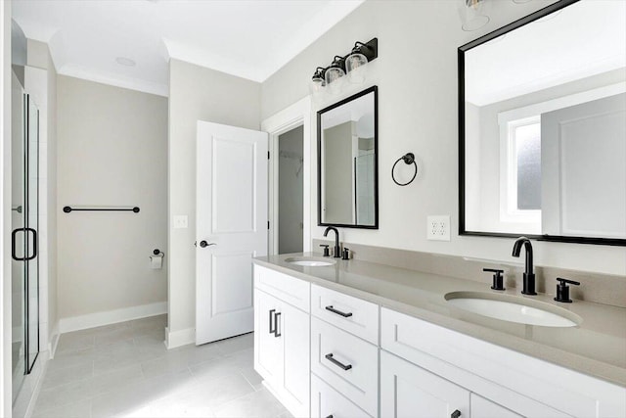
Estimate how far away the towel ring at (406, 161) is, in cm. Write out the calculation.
Opposite edges: (407, 152), (406, 185)
Actual span ≈ 18.0 cm
Span in the image = √((407 − 406)² + (185 − 152)²) = 33 px
Focal length ≈ 300 px
Depth = focal length × actual span / span in the image = 300 × 18.0 / 33 = 163.6 cm
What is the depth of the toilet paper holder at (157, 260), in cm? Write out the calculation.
Opposite edges: (157, 248), (157, 269)
Actual span ≈ 22.6 cm
Span in the image = 269 − 248 = 21 px
Depth = focal length × actual span / span in the image = 300 × 22.6 / 21 = 322.9 cm
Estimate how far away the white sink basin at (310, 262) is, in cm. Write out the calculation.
Opposite edges: (284, 261), (335, 262)
Actual span ≈ 35.9 cm
Span in the image = √((335 − 284)² + (262 − 261)²) = 51 px
Depth = focal length × actual span / span in the image = 300 × 35.9 / 51 = 211.2 cm
